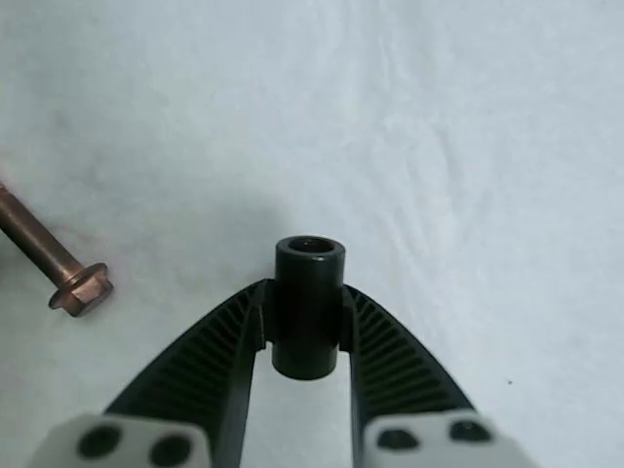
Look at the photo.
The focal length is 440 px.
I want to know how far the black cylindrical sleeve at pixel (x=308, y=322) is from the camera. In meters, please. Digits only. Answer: 0.126
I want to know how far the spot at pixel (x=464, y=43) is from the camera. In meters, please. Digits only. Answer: 0.133
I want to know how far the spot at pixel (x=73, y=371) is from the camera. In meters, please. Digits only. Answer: 0.162
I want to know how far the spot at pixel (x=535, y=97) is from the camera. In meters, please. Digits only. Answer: 0.136
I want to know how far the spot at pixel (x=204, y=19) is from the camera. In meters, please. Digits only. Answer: 0.135
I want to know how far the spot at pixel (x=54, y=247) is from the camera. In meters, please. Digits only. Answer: 0.145
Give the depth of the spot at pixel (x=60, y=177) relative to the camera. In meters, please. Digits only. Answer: 0.147
